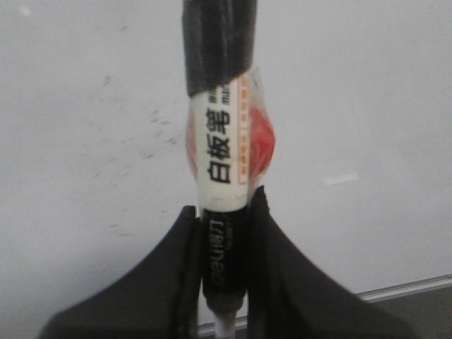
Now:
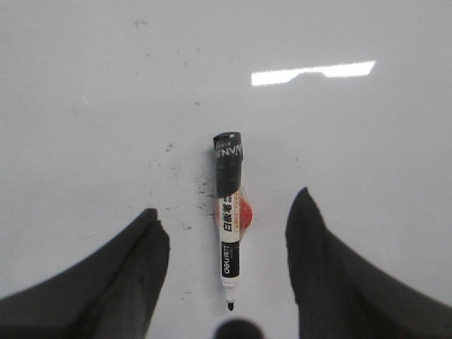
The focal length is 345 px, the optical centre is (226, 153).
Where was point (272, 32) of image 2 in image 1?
out of view
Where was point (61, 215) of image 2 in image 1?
[13, 160]
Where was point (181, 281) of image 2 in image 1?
[153, 203]
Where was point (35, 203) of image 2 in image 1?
out of view
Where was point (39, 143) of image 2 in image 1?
out of view
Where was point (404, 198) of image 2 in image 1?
[365, 92]
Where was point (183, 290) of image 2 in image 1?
[157, 211]
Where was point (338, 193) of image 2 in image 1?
[297, 97]
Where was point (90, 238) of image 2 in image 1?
[50, 178]
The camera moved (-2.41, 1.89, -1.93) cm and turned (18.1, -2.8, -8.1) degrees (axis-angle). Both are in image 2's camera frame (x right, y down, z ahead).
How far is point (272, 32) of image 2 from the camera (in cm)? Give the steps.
In image 1: out of view, so can't triangulate
Estimated depth ≈ 28.1 cm
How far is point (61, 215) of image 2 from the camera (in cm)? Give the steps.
In image 1: (13, 160)
Lens distortion: small
Without the rotation = (13, 160) rotated by (-18.1, 2.8, 8.1) degrees = (20, 241)
Shift in x = 20 - 61 = -41 px
Pixels from centre = 20 - 226 = -206 px
Depth = (focal length · move right - pixels from centre · move ahead) / shift = (345 · (-2.41) - (-206) · (-1.93)) / (-41) = (-831.45 - 397.58) / (-41) = -1229.03 / (-41) = 30.0 cm
